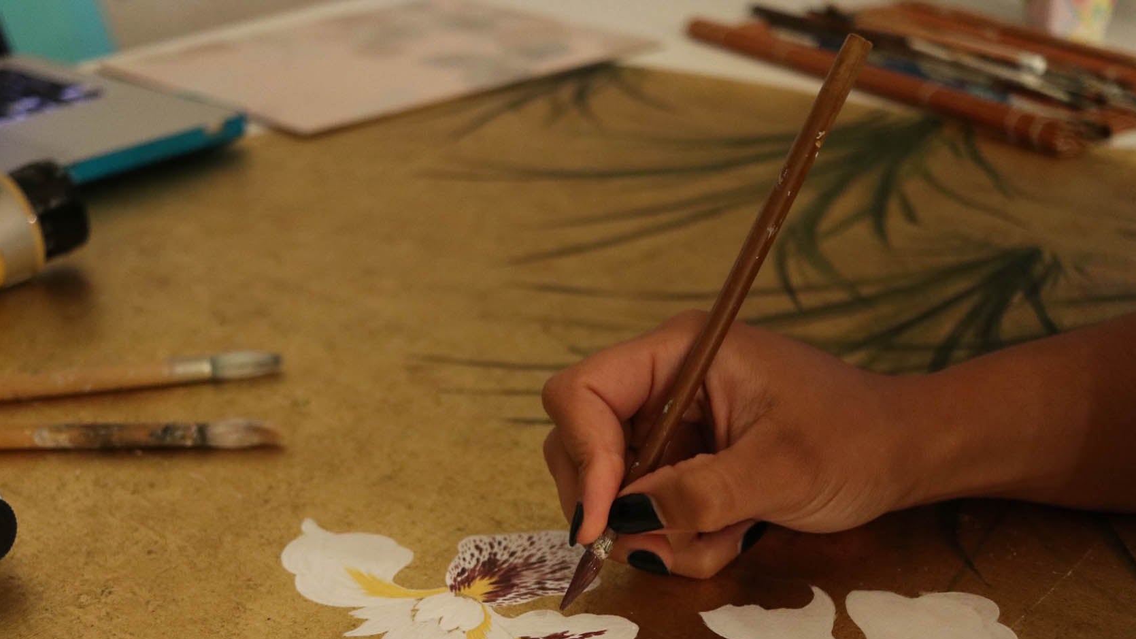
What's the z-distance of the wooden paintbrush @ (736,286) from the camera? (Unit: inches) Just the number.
18.7
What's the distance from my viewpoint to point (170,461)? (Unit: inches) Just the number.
21.3
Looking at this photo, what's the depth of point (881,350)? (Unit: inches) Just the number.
23.3
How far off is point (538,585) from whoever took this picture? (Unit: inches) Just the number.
19.3
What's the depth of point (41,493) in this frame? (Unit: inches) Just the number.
20.7
